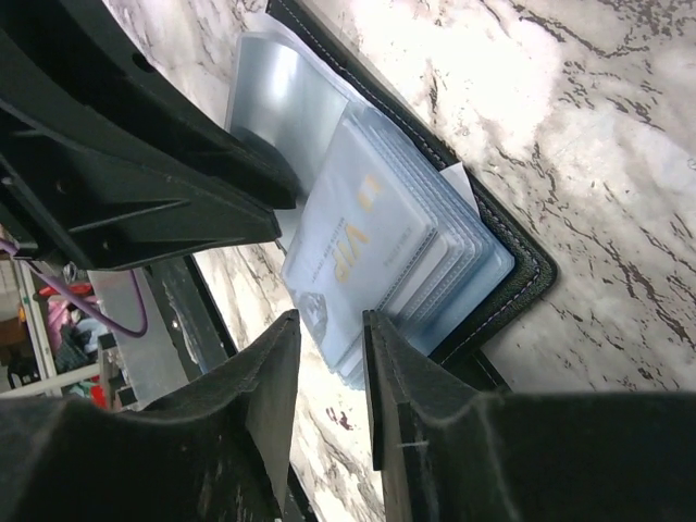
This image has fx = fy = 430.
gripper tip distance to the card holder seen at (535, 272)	7 cm
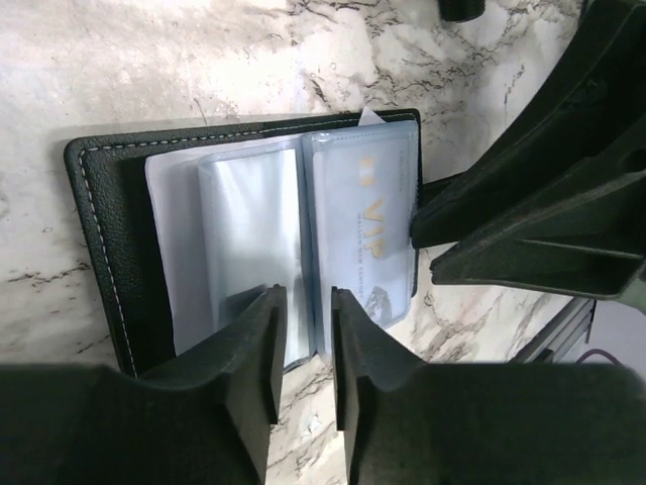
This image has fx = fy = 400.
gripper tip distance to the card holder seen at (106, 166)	8 cm
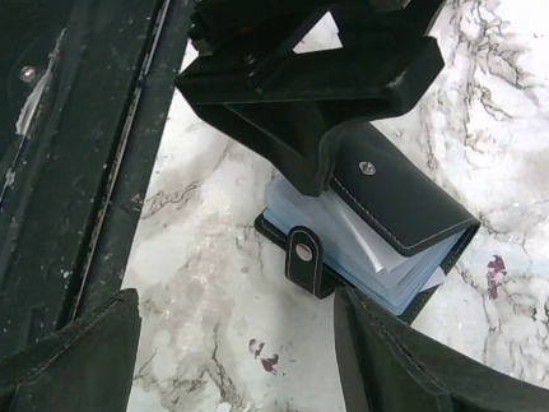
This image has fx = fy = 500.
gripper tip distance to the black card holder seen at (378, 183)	13 cm
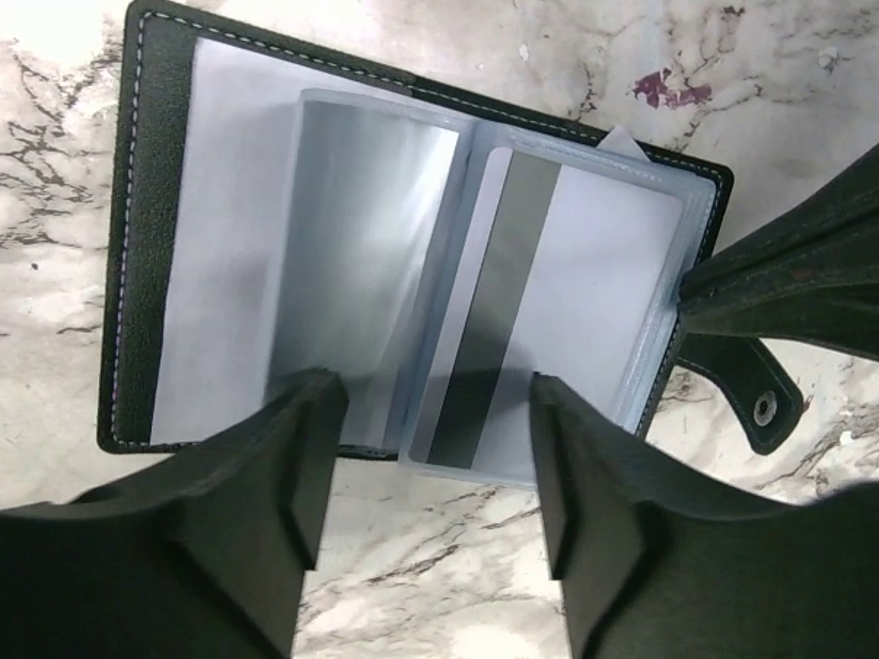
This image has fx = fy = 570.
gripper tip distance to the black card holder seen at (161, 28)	10 cm
